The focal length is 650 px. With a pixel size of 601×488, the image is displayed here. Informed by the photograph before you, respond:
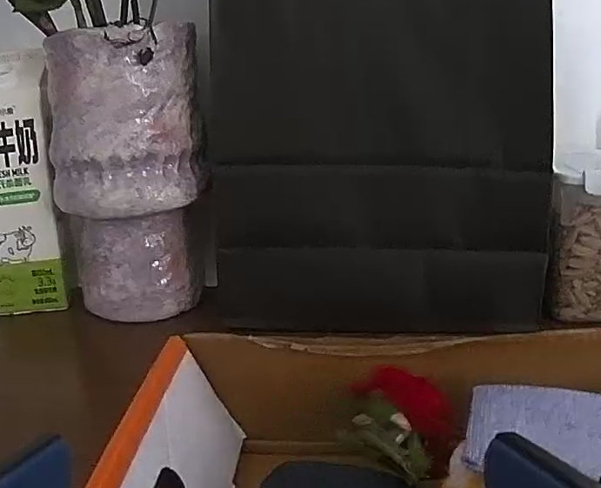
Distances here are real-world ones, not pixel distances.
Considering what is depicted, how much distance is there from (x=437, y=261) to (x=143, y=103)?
25.0 centimetres

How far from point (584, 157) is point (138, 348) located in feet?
1.299

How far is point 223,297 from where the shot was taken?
510mm

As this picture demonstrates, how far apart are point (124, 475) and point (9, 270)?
376 millimetres

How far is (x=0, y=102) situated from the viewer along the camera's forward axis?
50.1 centimetres

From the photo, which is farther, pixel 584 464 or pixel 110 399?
pixel 110 399

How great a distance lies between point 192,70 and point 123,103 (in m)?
0.067

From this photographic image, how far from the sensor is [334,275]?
495 millimetres

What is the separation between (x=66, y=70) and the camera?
1.522 feet

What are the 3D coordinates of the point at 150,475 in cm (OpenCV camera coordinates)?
(-5.9, 9.0, 23.9)

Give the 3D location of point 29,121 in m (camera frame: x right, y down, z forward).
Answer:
(-0.228, -0.106, 0.508)

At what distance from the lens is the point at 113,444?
0.229 metres

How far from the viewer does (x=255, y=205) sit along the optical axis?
1.611ft

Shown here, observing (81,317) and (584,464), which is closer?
(584,464)

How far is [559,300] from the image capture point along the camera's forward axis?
0.490 metres

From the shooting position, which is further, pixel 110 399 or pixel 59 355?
pixel 59 355

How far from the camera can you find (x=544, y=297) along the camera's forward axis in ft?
1.681

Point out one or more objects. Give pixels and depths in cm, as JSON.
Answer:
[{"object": "black paper bag", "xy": [381, 113], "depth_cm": 46.3}, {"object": "milk carton", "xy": [10, 183], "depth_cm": 51.9}, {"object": "orange cardboard box", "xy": [145, 410], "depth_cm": 26.1}]
